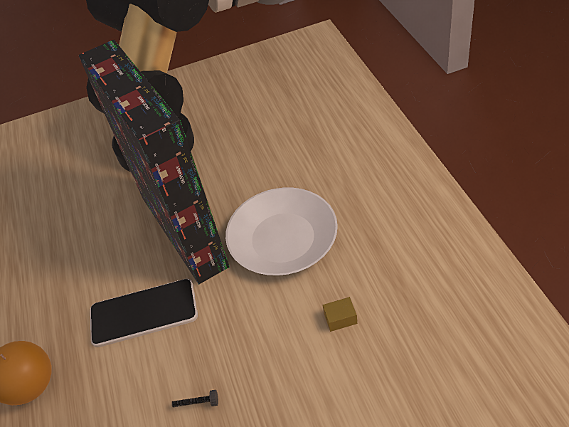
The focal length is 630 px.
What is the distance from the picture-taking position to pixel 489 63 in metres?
2.22

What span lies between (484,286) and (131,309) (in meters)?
0.48

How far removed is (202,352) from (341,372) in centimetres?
18.5

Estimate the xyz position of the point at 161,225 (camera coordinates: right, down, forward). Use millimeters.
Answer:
(-191, 19, 981)

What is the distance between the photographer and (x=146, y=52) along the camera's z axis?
3.170 ft

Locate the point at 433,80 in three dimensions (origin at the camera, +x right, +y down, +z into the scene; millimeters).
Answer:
(518, -461, 2199)

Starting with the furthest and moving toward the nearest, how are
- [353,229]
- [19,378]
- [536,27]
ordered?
[536,27] > [353,229] > [19,378]

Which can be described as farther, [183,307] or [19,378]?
[183,307]

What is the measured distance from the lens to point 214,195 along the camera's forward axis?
1.02 metres

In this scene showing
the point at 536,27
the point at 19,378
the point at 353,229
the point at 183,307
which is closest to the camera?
the point at 19,378

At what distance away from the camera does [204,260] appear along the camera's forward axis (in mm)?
882

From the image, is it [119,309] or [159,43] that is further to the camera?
[159,43]

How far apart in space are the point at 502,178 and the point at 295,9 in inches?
47.59

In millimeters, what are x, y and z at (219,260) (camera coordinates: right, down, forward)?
(-93, 66, 899)

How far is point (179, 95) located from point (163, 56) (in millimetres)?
67

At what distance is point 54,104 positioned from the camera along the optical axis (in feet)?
7.89

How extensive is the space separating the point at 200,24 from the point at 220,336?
2.04 metres

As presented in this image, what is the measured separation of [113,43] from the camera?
832mm

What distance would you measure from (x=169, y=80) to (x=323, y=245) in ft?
1.17

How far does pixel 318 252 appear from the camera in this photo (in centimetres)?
89.6

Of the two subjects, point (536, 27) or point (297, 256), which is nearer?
point (297, 256)

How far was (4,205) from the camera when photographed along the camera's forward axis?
1.07m

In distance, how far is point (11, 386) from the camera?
77.2cm
